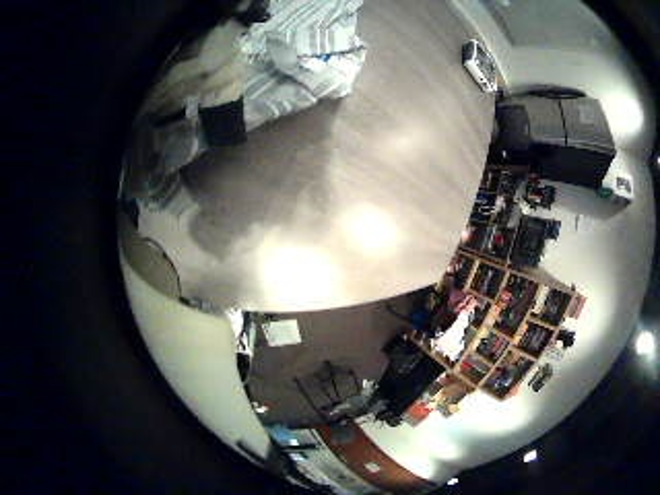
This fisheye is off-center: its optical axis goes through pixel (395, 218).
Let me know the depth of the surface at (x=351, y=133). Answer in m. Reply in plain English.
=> That's 0.206 m.
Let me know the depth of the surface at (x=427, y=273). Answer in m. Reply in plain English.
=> That's 0.401 m.
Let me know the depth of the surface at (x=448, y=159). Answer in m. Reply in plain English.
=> That's 0.359 m.
